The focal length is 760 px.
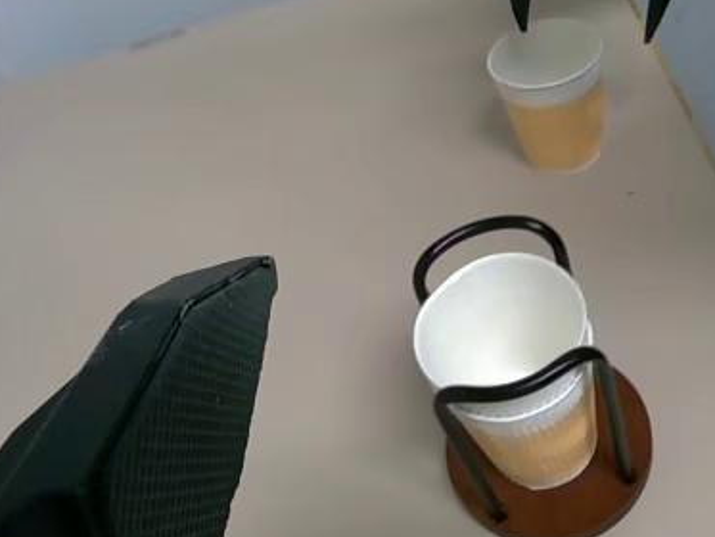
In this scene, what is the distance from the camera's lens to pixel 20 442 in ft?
0.223

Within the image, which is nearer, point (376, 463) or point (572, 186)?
point (376, 463)

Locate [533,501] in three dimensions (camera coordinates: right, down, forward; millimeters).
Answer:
(82, 109, 350)

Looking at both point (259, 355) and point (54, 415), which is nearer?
point (54, 415)

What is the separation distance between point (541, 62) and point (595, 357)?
238mm

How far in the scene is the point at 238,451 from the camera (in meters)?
0.092

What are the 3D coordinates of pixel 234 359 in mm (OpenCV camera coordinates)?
(-14, 10, 90)

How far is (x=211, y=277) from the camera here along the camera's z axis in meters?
0.093

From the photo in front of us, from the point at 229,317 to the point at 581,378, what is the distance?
0.751 ft

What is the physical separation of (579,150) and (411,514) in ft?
0.796

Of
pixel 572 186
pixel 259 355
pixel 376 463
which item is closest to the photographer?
pixel 259 355

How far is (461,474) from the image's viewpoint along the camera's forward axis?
0.374 meters

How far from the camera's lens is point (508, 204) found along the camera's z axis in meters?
0.483

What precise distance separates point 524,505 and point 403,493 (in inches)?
2.49

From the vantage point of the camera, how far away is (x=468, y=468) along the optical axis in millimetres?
322

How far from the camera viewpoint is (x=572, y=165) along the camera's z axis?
1.554ft

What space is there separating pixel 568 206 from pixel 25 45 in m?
0.766

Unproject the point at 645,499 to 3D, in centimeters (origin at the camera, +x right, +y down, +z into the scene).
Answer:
(13.2, 10.7, 33.8)

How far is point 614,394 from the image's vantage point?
297 millimetres

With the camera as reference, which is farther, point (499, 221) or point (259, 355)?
point (499, 221)

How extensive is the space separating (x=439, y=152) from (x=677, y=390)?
0.245 metres

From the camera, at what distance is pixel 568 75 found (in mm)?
434

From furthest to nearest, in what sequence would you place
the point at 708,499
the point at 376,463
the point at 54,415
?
the point at 376,463
the point at 708,499
the point at 54,415
